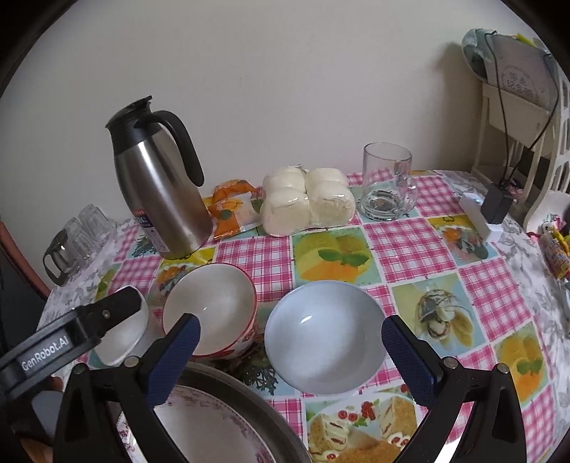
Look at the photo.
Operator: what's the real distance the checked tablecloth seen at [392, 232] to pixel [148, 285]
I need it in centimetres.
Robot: 42 cm.
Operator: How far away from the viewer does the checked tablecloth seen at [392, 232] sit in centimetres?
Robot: 32 cm.
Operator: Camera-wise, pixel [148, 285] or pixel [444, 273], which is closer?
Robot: Pixel [444, 273].
